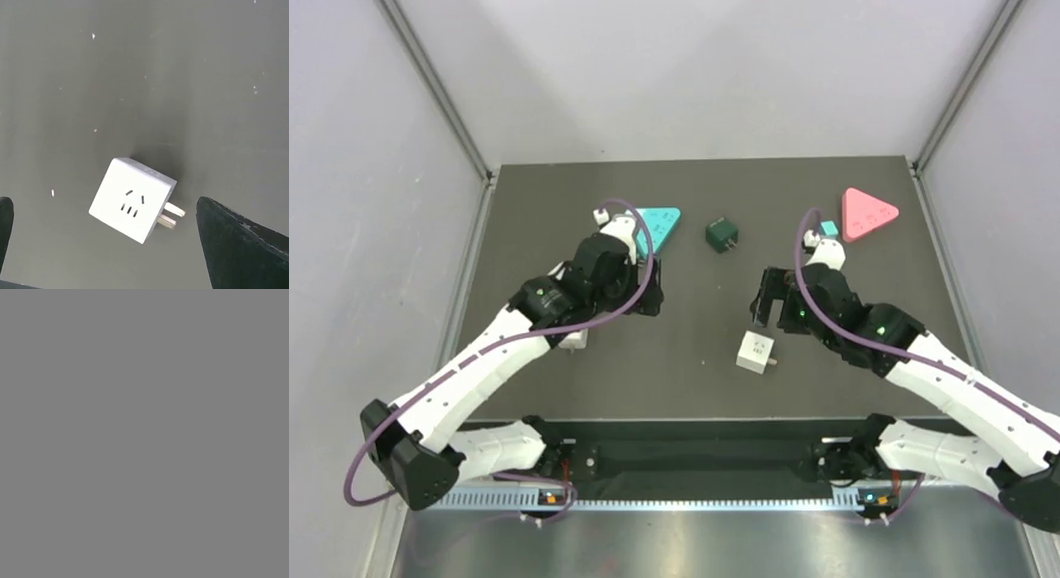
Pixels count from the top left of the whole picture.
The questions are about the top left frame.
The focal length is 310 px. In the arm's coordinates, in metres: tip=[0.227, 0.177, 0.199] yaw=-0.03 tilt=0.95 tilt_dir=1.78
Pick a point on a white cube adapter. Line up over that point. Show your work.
White cube adapter: pixel (131, 200)
Spot straight below the gripper: (152, 190)
Gap right in the picture: about -0.019 m
Gap up in the picture: about -0.009 m
Picture right, in the arm's axes = (cos(yaw), sin(yaw)) = (cos(-0.03), sin(-0.03)) = (1.000, -0.030)
Picture up, in the arm's axes = (-sin(yaw), cos(yaw)) = (0.030, 1.000)
Move = gap right * picture right + gap up * picture up = -0.019 * (1.000, -0.030) + (-0.009) * (0.030, 1.000) = (-0.019, -0.008) m
New position = tip + move = (0.227, 0.177) + (-0.019, -0.008) = (0.208, 0.169) m
Distance to move = sqrt((-0.019)^2 + (-0.008)^2) = 0.021 m
Lined up already (within 0.02 m)? 0.021 >= 0.02, so no
